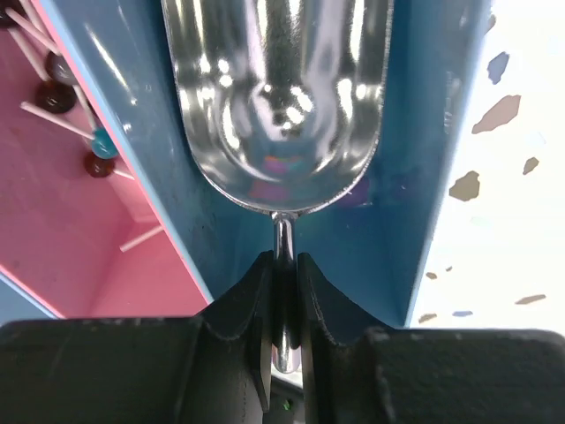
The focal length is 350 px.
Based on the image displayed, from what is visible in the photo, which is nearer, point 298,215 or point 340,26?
point 340,26

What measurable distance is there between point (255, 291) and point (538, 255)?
0.192 metres

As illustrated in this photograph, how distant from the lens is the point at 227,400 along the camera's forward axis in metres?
0.056

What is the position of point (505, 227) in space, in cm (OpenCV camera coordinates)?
(12.0, 0.6, 19.1)

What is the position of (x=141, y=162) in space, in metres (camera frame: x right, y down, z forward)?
(-0.035, -0.013, 0.082)

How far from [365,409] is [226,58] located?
8.9 cm

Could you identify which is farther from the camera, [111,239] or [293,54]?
[111,239]

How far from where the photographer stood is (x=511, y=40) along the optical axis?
0.122m

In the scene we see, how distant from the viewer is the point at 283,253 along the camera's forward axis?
0.407 feet

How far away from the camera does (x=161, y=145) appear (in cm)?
9.2

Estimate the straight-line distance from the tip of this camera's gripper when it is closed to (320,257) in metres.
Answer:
0.021

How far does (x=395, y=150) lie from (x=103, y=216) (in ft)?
0.442

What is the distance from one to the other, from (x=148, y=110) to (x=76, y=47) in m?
0.024

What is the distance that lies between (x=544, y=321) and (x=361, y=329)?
0.873 feet

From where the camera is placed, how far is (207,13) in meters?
0.087

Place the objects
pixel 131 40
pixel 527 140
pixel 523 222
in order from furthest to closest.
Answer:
pixel 523 222, pixel 527 140, pixel 131 40

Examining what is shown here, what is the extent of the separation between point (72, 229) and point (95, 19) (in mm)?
106

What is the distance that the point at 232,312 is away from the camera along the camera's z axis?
84 mm

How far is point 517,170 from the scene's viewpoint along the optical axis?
0.163 meters

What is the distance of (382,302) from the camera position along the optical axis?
14.5 cm

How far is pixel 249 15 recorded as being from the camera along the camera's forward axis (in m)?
0.088

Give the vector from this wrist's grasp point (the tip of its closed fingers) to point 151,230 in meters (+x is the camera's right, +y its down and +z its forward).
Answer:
(-0.068, -0.011, 0.026)

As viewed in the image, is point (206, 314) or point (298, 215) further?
point (298, 215)

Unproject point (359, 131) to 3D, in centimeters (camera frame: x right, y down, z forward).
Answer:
(2.2, -2.7, 10.8)

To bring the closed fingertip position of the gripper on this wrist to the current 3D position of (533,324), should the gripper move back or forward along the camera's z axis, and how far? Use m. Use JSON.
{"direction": "forward", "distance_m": 0.117}

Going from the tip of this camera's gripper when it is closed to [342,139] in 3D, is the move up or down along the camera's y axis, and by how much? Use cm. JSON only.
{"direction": "up", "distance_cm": 4.2}

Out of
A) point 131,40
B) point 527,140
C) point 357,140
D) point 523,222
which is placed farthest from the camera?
point 523,222
